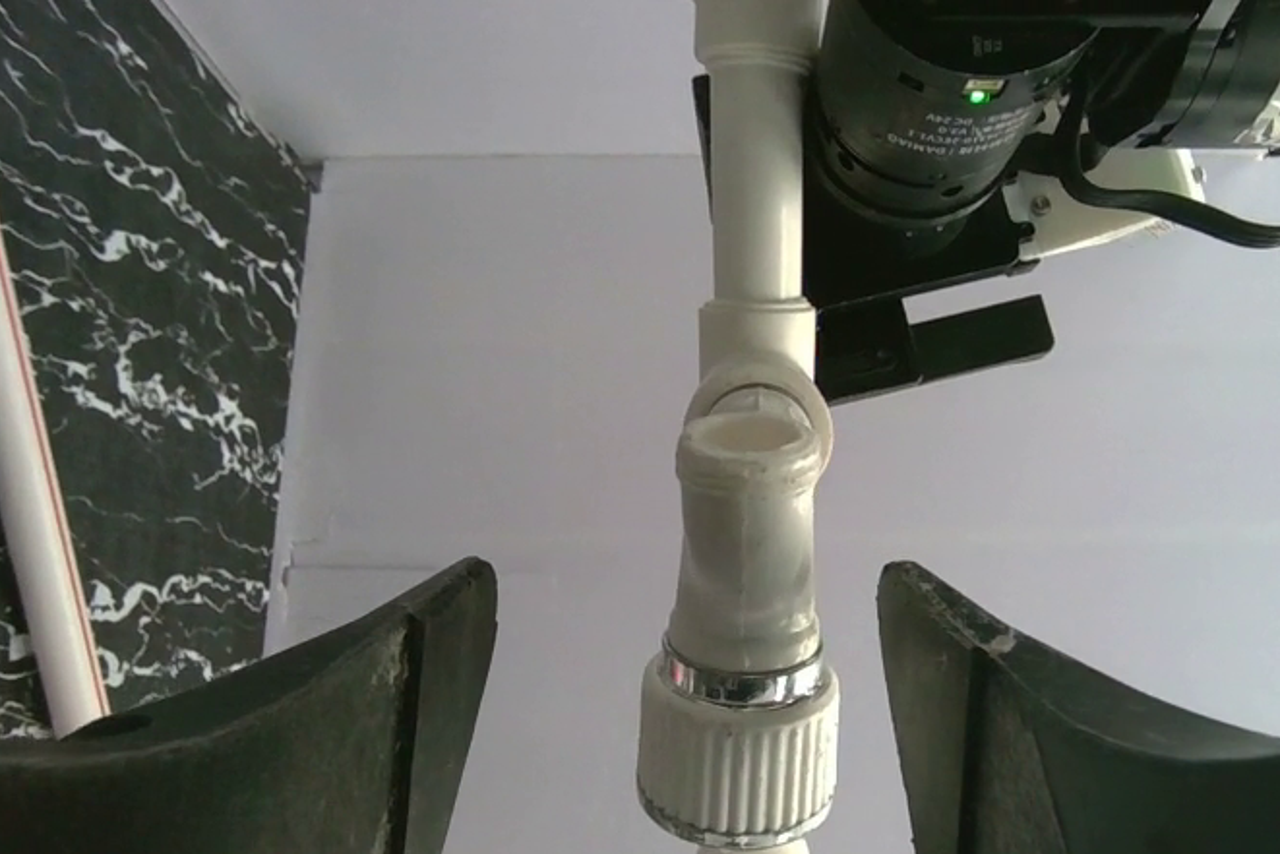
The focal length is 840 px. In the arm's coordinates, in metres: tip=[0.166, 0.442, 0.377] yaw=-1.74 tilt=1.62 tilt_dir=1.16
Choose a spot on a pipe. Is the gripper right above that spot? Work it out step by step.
Pipe: pixel (45, 543)
Going straight down, the gripper lands: left of the image
Gap right in the image ≈ -0.127 m (measured in the arm's xy plane; from this camera angle, the point appears right of the landing spot)
Gap up in the image ≈ 0.260 m
Image right, in the arm's axes = (cos(yaw), sin(yaw)) = (cos(-1.74), sin(-1.74)) = (-0.168, -0.986)
Image up, in the arm's axes = (-sin(yaw), cos(yaw)) = (0.986, -0.168)
Move = gap right × image right + gap up × image up = -0.127 × (-0.168, -0.986) + 0.260 × (0.986, -0.168) = (0.278, 0.082) m
Target = tip + move = (0.166, 0.442) + (0.278, 0.082) = (0.444, 0.524) m
Length of the move = √(0.278² + 0.082²) = 0.290 m
Lined up (within 0.02 m)? 0.290 ≥ 0.02, so no
